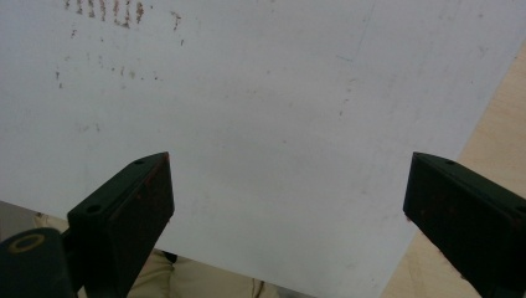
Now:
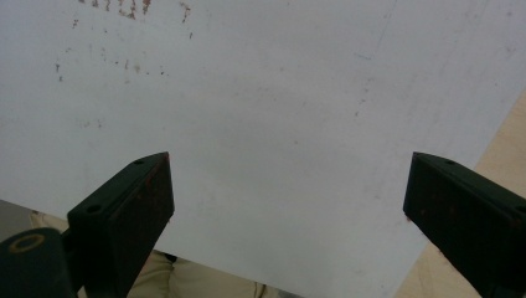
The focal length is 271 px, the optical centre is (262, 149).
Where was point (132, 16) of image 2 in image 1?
[126, 26]
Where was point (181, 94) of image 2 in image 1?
[174, 98]
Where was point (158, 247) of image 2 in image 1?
[157, 246]
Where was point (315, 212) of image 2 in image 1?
[305, 209]
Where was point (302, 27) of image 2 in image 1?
[286, 32]
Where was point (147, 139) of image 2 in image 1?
[143, 141]
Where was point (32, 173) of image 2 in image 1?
[35, 176]
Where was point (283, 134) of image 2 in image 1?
[272, 134]
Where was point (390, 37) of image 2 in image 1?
[369, 40]
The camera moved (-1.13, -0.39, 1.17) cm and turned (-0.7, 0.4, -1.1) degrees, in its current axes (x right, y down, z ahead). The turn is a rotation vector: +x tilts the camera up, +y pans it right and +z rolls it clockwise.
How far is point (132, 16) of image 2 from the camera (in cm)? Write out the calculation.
Match in image 1: (126, 26)
Lens distortion: small
With the camera's turn undone = (126, 26) rotated by (0.7, -0.4, 1.1) degrees = (125, 19)
Parallax in x = 125 - 132 = -7 px, too small to triangulate
Depth by eye: about 22.5 cm
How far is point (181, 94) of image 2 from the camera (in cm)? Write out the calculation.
Match in image 1: (174, 98)
Lens distortion: small
With the camera's turn undone = (174, 98) rotated by (0.7, -0.4, 1.1) degrees = (173, 93)
Parallax in x = 173 - 181 = -8 px, too small to triangulate
Depth by eye: about 24.2 cm
